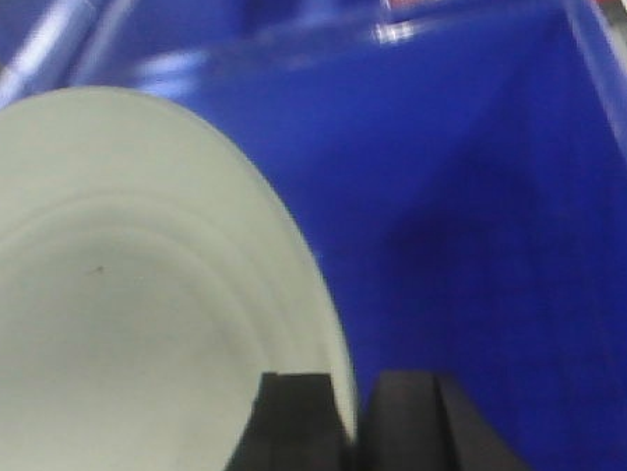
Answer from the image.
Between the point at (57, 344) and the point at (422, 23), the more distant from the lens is the point at (422, 23).
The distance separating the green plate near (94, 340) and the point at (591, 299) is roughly 34.6 cm.
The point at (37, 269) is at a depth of 19.7 cm.
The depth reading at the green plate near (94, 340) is 18.6 cm.
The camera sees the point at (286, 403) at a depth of 10.6 cm.
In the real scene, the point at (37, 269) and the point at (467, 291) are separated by 33.5 cm, point to point.
